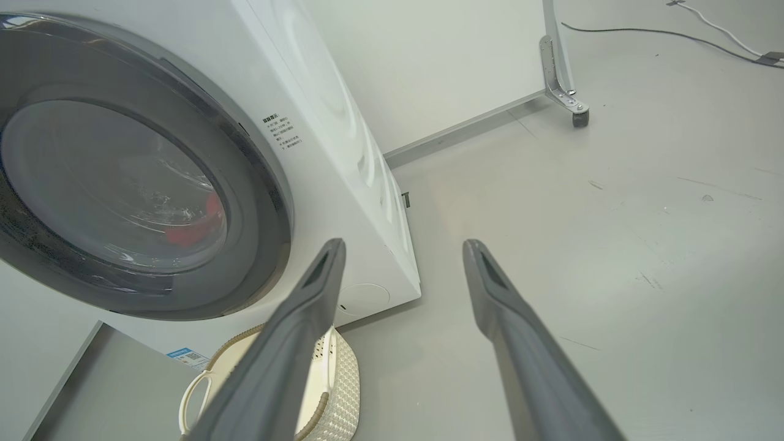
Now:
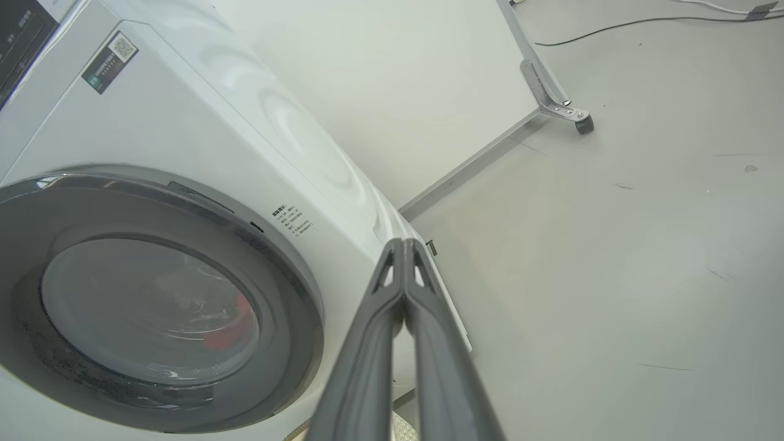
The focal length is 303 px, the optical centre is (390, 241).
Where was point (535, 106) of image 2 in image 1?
[541, 87]
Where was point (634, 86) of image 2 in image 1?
[636, 94]
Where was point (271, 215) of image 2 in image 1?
[261, 121]
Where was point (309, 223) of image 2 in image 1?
[298, 139]
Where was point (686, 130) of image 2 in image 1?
[666, 149]
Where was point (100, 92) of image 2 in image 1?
out of view
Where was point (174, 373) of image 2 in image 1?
[130, 258]
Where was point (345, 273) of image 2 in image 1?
[323, 198]
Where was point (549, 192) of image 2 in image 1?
[529, 174]
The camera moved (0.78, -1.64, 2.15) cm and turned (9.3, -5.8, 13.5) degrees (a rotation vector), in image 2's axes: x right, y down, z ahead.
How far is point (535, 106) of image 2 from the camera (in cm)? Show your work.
Match in image 1: (541, 87)
Lens distortion: small
Without the rotation = (541, 87) rotated by (-9.3, 5.8, -13.5) degrees = (533, 106)
Shift in x = 533 - 535 = -2 px, too small to triangulate
Depth by eye ≈ 92.5 cm
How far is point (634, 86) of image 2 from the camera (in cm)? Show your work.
Match in image 1: (636, 94)
Lens distortion: too large to triangulate
Depth by eye ≈ 82.6 cm
